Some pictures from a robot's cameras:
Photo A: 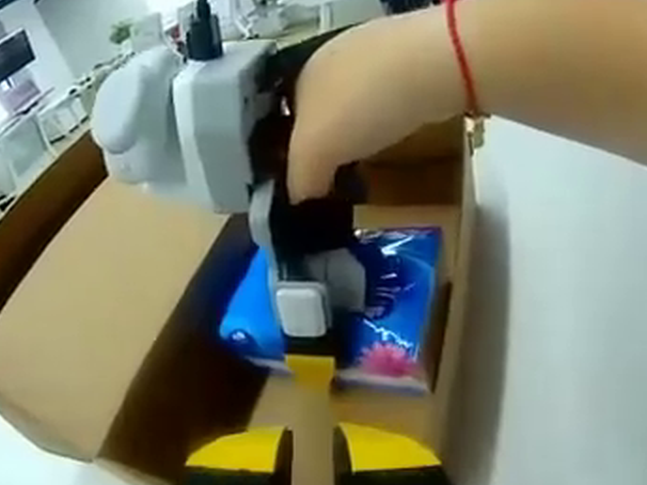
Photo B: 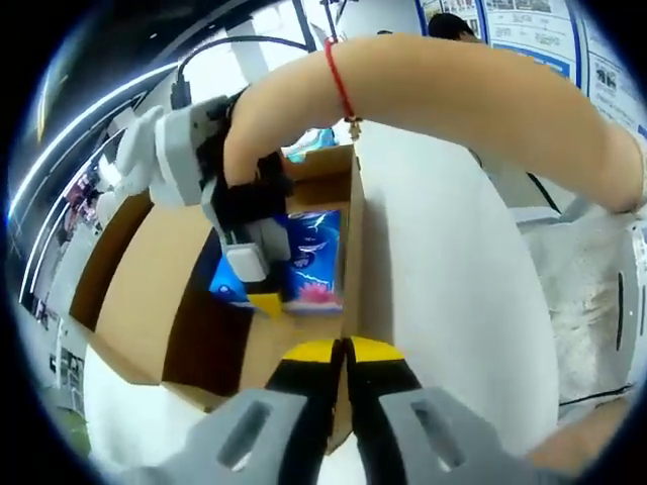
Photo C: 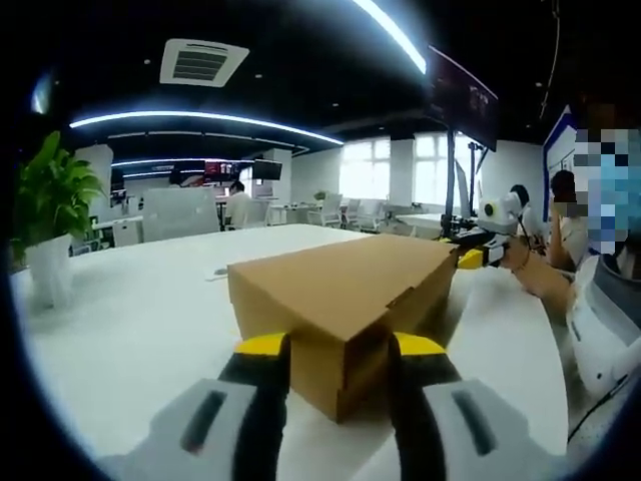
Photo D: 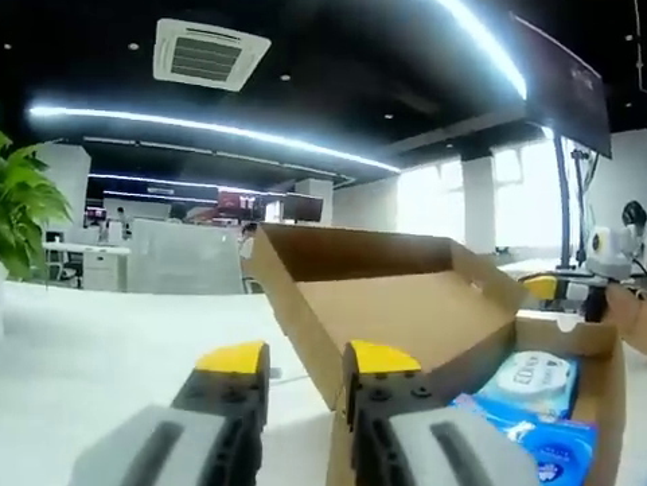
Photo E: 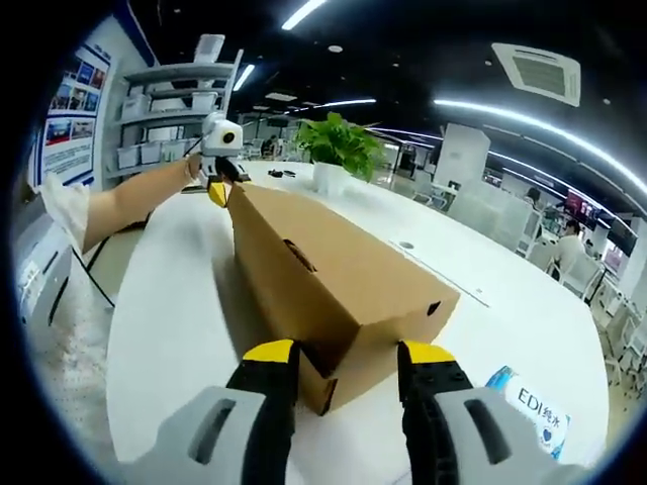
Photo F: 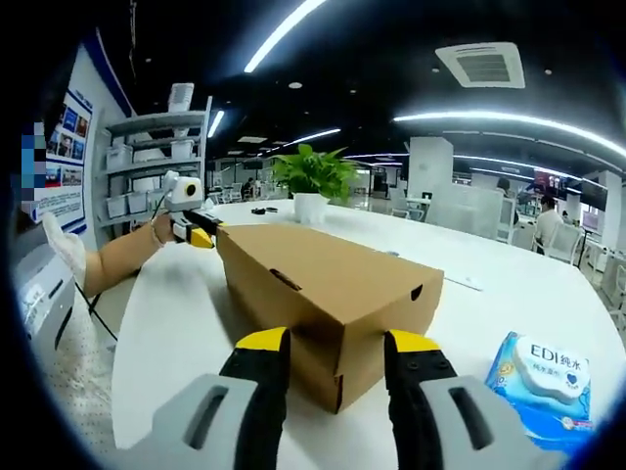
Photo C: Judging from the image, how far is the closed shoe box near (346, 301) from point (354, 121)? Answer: About 4.775 m.
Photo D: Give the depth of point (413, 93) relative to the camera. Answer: Maybe 2.904 m.
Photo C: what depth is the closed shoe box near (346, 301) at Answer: Roughly 0.136 m.
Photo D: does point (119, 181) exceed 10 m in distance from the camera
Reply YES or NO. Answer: NO
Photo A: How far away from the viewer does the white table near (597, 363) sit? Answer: I'd say 0.198 m.
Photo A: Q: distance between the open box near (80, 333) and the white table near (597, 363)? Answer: About 0.321 m, straight-line.
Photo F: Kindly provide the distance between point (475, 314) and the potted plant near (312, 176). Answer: My estimate is 0.703 m.
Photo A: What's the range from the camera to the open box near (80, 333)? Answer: It's roughly 0.201 m from the lens.
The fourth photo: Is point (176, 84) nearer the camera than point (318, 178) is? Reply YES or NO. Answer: YES
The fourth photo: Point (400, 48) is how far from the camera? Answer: The camera is 2.110 m from point (400, 48).
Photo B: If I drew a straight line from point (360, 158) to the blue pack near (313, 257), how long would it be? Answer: Just about 0.281 m.
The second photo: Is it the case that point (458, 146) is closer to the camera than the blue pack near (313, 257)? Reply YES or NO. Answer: NO
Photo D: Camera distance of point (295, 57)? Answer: It's 2.236 m away.
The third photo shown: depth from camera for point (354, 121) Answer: Maybe 4.057 m.
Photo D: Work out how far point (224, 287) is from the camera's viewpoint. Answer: Close to 1.045 m.
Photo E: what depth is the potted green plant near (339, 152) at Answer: Approximately 0.701 m.
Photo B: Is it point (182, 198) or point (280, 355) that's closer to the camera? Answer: Point (182, 198) is nearer the lens.
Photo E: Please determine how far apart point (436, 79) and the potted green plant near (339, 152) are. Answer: About 3.240 m, straight-line.
